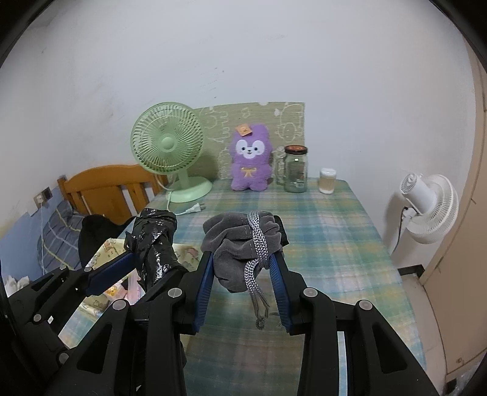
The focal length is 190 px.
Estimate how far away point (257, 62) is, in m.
0.473
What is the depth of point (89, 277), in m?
0.094
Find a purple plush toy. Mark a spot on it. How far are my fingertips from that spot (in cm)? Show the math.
Where the fingertips would meet: at (243, 261), depth ≈ 12.9 cm
Purple plush toy: at (251, 150), depth ≈ 56.8 cm
Forward = object depth − fingertip depth = 56.8 − 12.9 = 43.9 cm
Right of the fingertips ≈ 2.8 cm
Down from the fingertips ≈ -22.1 cm
Total distance = √(forward² + right² + down²) = √(43.9² + 2.8² + (-22.1)²) = 49.2 cm
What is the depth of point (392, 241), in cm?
62.0
